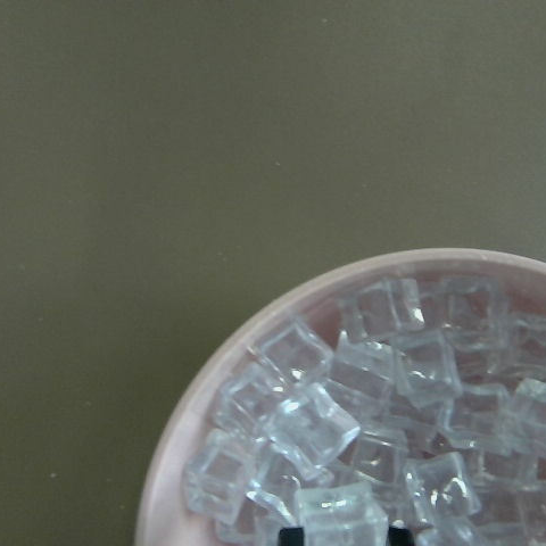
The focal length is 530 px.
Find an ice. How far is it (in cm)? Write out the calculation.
Pixel: (309, 427)
Edges: (283, 402), (336, 455)
Size in the image = √((336 - 283)² + (455 - 402)²) = 75 px
Physical size ≈ 2.9 cm
Depth = focal length · physical size / size in the image = 530 · 2.9 / 75 = 20.5 cm
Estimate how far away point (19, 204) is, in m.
0.267
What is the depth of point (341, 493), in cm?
18.6
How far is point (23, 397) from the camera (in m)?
0.264
